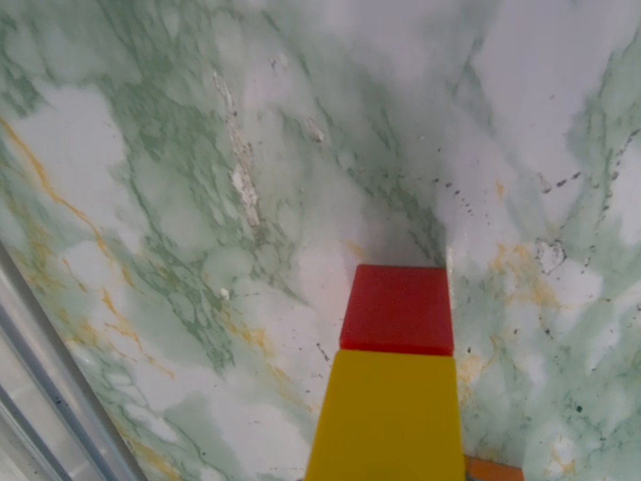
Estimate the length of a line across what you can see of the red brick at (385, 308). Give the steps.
Physical span ≈ 3.1 cm
Edges: (347, 307), (451, 312)
Span in pixels = sqrt((451 - 347)^2 + (312 - 307)^2) = 104 px
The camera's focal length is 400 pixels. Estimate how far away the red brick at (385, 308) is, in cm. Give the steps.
Distance = focal length * physical span / span in pixels = 400 * 3.1 / 104 = 11.9 cm
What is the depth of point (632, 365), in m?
0.155
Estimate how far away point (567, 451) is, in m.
0.181
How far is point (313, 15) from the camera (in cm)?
10.7
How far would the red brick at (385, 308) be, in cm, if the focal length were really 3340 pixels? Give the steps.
Distance = focal length * physical span / span in pixels = 3340 * 3.1 / 104 = 99.6 cm
